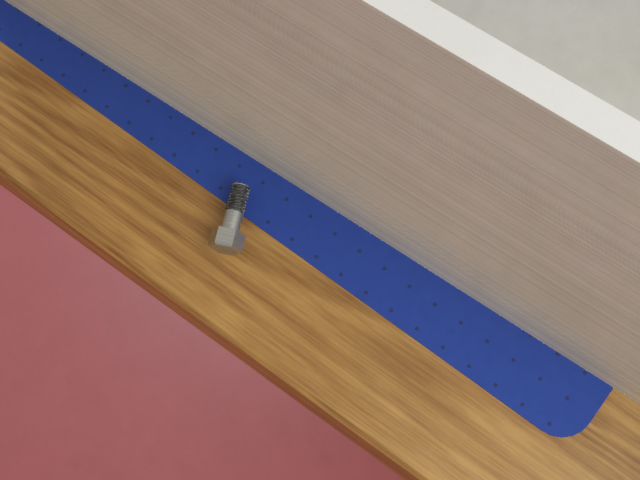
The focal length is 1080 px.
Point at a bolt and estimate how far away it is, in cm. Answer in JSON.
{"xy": [231, 223], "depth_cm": 43.7}
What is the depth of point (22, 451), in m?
1.120
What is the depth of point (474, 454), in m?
0.416
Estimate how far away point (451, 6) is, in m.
0.478
